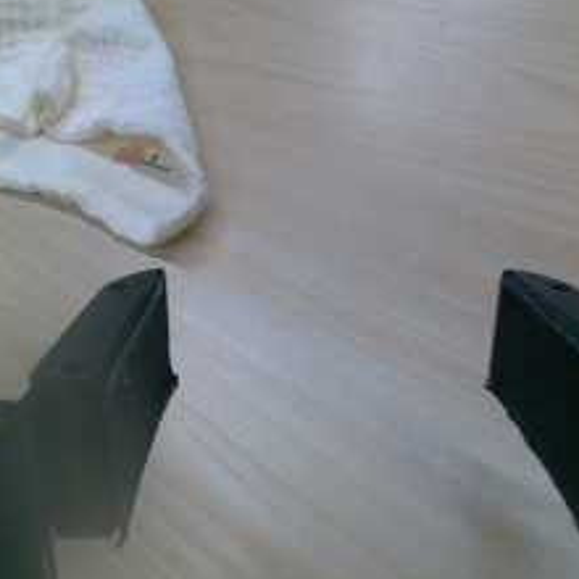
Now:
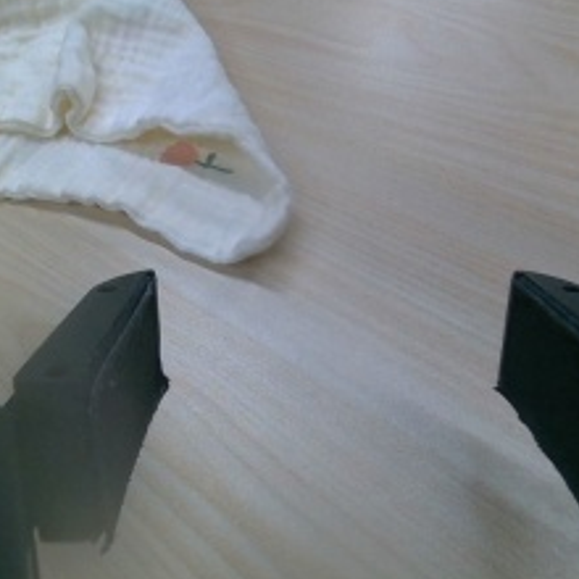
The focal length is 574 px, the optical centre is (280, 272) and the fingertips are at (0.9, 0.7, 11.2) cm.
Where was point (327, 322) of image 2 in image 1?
[310, 336]
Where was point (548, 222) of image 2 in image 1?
[518, 235]
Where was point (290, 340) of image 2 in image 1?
[276, 356]
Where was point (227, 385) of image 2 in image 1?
[217, 400]
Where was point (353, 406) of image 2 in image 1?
[336, 415]
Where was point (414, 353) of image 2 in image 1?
[393, 364]
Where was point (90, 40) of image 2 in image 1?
[72, 57]
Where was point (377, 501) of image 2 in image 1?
[358, 503]
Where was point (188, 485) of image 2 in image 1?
[179, 495]
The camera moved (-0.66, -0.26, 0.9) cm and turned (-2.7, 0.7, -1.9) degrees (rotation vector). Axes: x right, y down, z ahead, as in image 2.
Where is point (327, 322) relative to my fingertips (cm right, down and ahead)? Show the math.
Same point in image 1: (310, 336)
Lens distortion: small
Without the rotation = (310, 336) rotated by (2.7, -0.7, 1.9) degrees = (301, 310)
Parallax in x = 301 - 327 = -26 px
Pixels from centre = 301 - 280 = 21 px
Depth = (focal length * move right - pixels from centre * move ahead) / parallax = (574 * (-0.66) - 21 * 0.9) / (-26) = (-378.84 - 18.9) / (-26) = -397.74 / (-26) = 15.3 cm
Right of the camera = (x - centre x) * depth / focal length = (327 - 280) * 15.3 / 574 = 1.3 cm
Down from the camera = (y - centre y) * depth / focal length = (322 - 272) * 15.3 / 574 = 1.3 cm
Offset = (right, down, depth) - fingertips = (1.3, 1.3, 15.3) - (0.9, 0.7, 11.2) = (0.4, 0.6, 4.1) cm
Would closing now pinch that exact spot? no
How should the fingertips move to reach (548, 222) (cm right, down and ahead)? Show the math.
Same point in image 1: (518, 235)
Lens distortion: small
Without the rotation = (518, 235) rotated by (2.7, -0.7, 1.9) degrees = (512, 216)
Parallax in x = 512 - 548 = -36 px
Pixels from centre = 512 - 280 = 232 px
Depth = (focal length * move right - pixels from centre * move ahead) / parallax = (574 * (-0.66) - 232 * 0.9) / (-36) = (-378.84 - 208.8) / (-36) = -587.64 / (-36) = 16.3 cm
Right of the camera = (x - centre x) * depth / focal length = (548 - 280) * 16.3 / 574 = 7.6 cm
Down from the camera = (y - centre y) * depth / focal length = (222 - 272) * 16.3 / 574 = -1.4 cm
Offset = (right, down, depth) - fingertips = (7.6, -1.4, 16.3) - (0.9, 0.7, 11.2) = (6.7, -2.1, 5.1) cm
Would closing now pinch that exact spot? no
